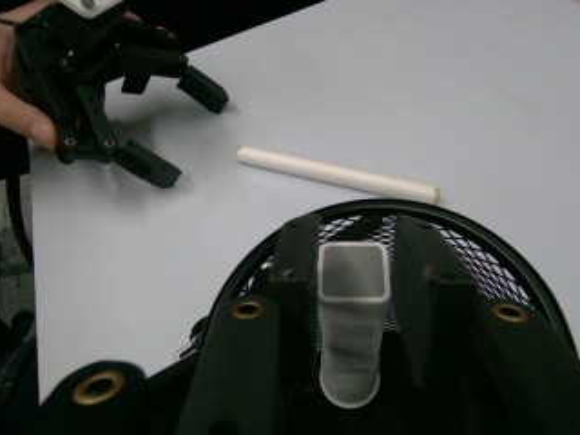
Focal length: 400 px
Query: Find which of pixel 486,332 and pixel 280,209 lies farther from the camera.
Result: pixel 280,209
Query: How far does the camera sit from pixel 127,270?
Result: 251 millimetres
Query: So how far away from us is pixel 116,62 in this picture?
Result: 286 millimetres
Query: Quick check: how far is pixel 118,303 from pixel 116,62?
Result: 169 millimetres
